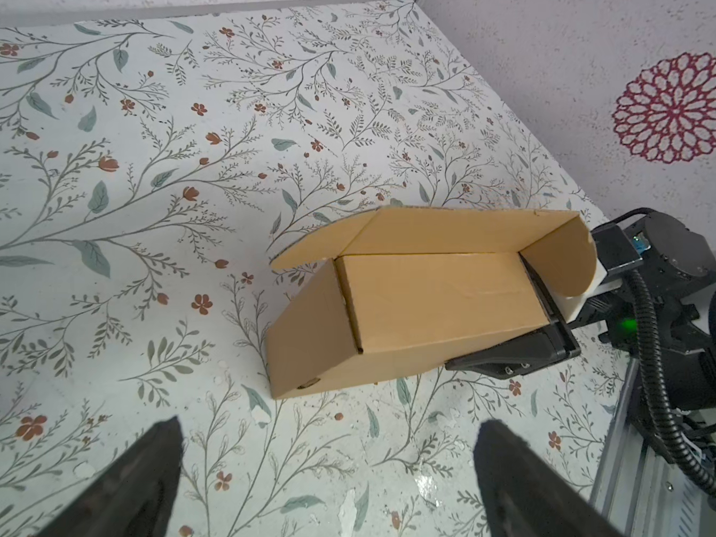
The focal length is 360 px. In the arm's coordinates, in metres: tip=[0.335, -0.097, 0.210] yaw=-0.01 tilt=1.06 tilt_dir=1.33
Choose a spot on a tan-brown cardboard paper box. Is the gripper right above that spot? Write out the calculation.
Tan-brown cardboard paper box: at (428, 305)
Going straight down, the gripper lands at: (225, 458)
Gap right in the picture ≈ 0.078 m
Gap up in the picture ≈ 0.065 m
Picture right, in the arm's axes = (cos(yaw), sin(yaw)) = (cos(-0.01), sin(-0.01)) = (1.000, -0.010)
Picture up, in the arm's axes = (-sin(yaw), cos(yaw)) = (0.010, 1.000)
Move = gap right * picture right + gap up * picture up = 0.078 * (1.000, -0.010) + 0.065 * (0.010, 1.000) = (0.079, 0.064) m
Goal = tip + move = (0.335, -0.097) + (0.079, 0.064) = (0.414, -0.033) m
Length of the move = sqrt(0.079^2 + 0.064^2) = 0.102 m
Lined up (within 0.02 m)? 0.102 >= 0.02, so no
